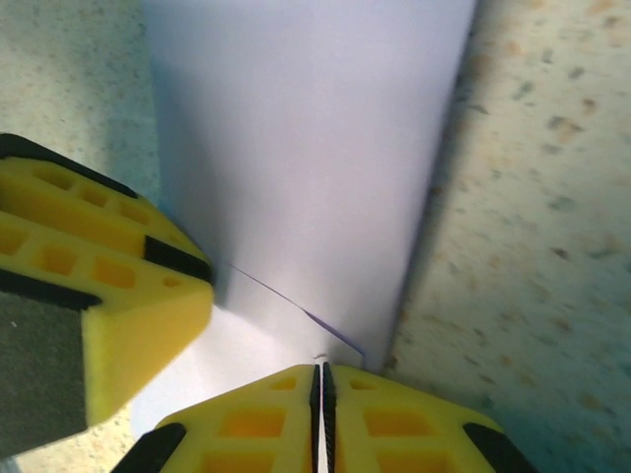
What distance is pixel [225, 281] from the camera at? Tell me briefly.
Measured from the camera, pixel [225, 281] is 11.8 cm away.
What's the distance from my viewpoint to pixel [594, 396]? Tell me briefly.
From the lens, pixel [594, 396] is about 6.3 cm away.
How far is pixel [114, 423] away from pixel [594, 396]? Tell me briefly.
The vector from pixel [114, 423] to pixel [594, 396] has a length of 18.4 cm.
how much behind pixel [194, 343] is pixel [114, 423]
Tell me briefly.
The additional distance from the camera to pixel [114, 423], beyond pixel [194, 343], is 4.2 cm.
